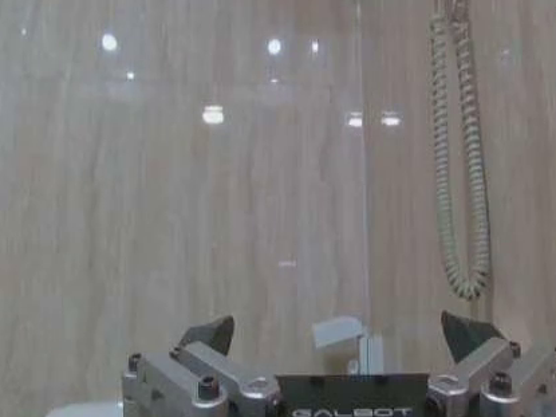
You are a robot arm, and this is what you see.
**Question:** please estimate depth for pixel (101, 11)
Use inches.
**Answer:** That's 35.7 inches.

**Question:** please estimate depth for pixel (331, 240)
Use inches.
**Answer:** That's 32.4 inches.

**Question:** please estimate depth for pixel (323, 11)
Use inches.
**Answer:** That's 35.3 inches.

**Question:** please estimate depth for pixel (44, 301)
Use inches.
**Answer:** That's 32.6 inches.

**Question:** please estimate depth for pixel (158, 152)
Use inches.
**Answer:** That's 33.9 inches.

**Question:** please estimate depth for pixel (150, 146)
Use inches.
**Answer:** That's 34.0 inches.

